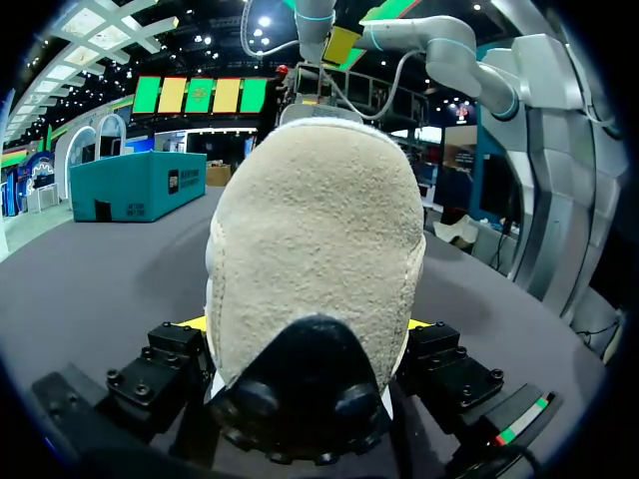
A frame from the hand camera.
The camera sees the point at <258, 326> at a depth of 0.05 meters.
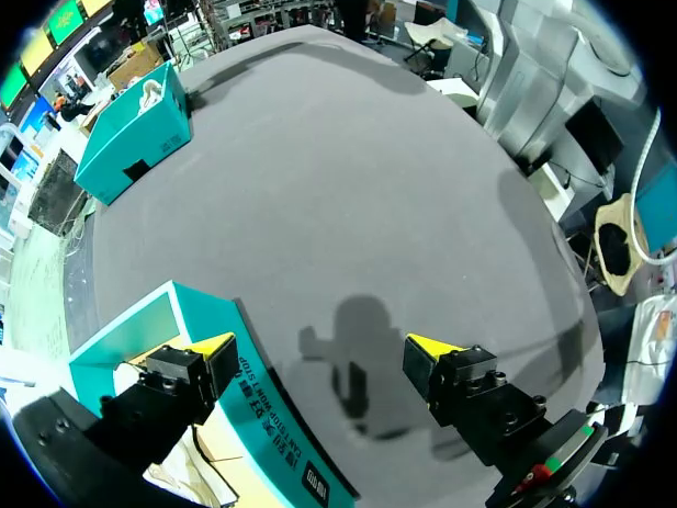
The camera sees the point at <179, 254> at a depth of 0.32 meters.
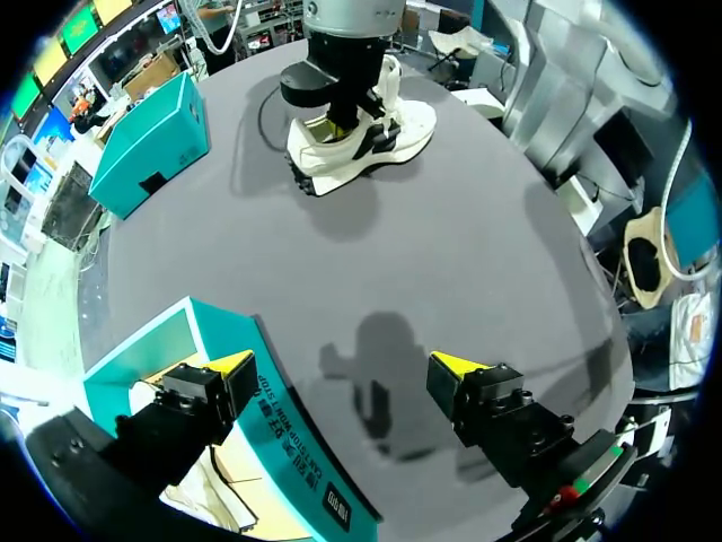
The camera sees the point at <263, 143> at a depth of 0.41 meters.
